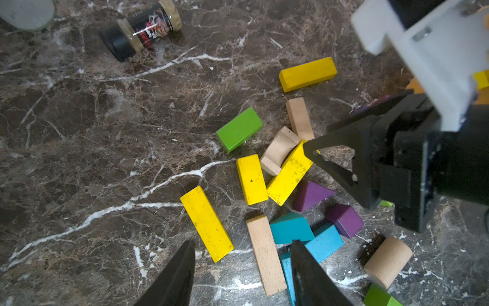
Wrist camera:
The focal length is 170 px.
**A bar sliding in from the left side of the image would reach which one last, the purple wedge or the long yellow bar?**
the purple wedge

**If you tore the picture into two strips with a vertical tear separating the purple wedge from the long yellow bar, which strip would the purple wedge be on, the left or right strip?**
right

